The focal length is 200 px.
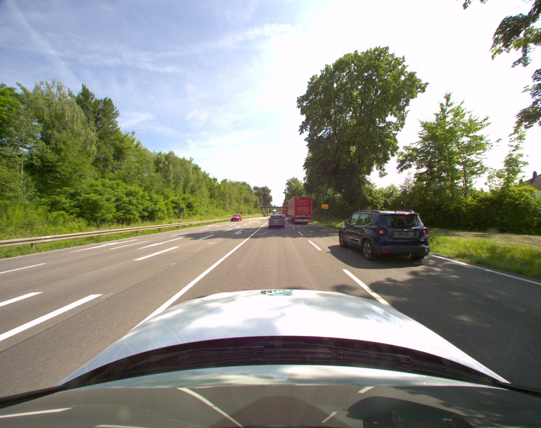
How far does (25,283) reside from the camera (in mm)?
5206

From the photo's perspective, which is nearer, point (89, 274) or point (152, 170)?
point (89, 274)

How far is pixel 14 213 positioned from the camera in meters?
14.7

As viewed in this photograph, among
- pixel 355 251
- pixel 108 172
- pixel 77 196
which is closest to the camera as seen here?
pixel 355 251

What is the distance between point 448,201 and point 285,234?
38.3ft

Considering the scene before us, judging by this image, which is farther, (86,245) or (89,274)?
(86,245)

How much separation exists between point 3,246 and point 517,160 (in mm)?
28604

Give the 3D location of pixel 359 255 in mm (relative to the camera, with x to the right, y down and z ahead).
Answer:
(3106, 1523, 7404)

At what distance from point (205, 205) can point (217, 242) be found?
46.8m

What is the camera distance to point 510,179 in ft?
44.1

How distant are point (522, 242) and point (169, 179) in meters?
43.4

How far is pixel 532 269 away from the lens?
5146mm

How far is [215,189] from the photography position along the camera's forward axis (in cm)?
7073

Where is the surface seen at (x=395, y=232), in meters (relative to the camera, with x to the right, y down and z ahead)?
(3.38, 0.55, 5.62)

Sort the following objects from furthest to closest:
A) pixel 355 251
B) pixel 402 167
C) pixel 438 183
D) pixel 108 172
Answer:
pixel 108 172 → pixel 402 167 → pixel 438 183 → pixel 355 251

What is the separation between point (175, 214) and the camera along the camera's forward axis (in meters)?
35.8

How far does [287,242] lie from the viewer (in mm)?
10839

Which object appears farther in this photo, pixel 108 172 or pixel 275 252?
pixel 108 172

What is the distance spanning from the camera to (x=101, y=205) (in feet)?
65.8

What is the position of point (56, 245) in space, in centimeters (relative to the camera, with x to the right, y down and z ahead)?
(-1323, 193, 1229)

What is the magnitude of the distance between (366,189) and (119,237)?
23732 mm

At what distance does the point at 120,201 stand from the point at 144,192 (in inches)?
385

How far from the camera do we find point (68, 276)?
563 centimetres
